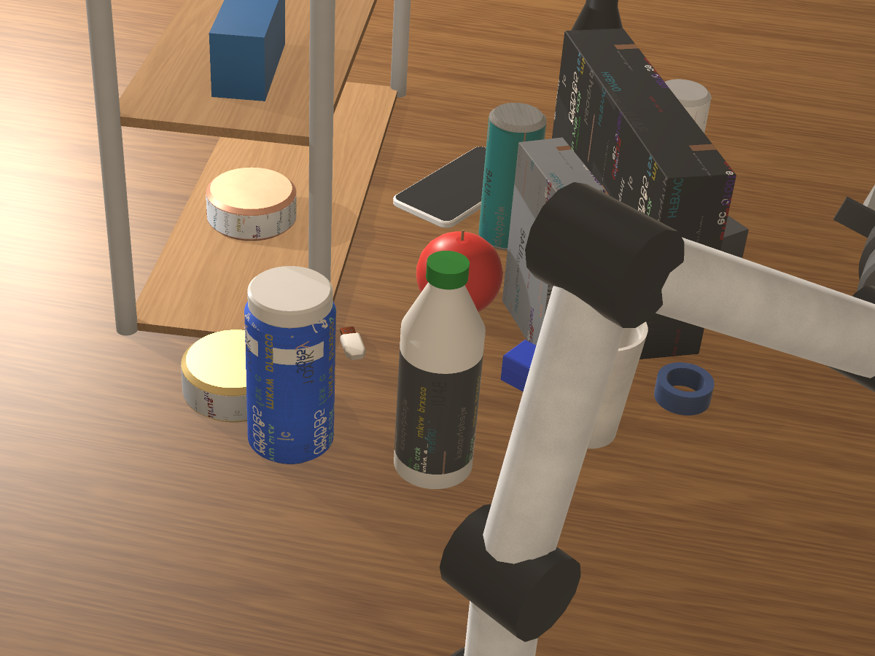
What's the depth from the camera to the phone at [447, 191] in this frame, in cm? about 141.7 cm
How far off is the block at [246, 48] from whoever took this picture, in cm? about 110.1 cm
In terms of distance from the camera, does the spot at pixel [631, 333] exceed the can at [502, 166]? no
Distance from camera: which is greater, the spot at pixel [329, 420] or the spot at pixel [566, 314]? the spot at pixel [329, 420]
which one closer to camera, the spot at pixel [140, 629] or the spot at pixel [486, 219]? the spot at pixel [140, 629]
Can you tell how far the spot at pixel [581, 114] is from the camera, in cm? about 130.5 cm
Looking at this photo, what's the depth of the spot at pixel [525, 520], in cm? about 78.2 cm
